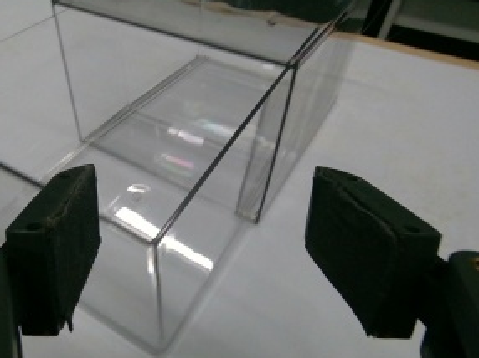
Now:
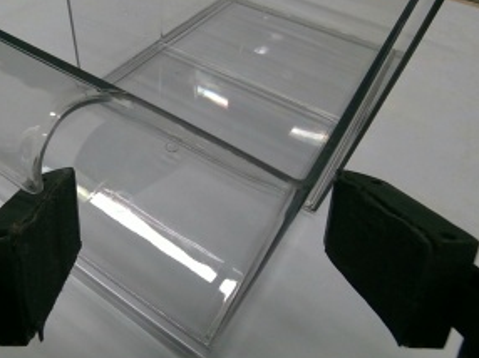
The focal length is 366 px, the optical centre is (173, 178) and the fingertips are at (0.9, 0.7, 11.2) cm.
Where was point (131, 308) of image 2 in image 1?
[104, 316]
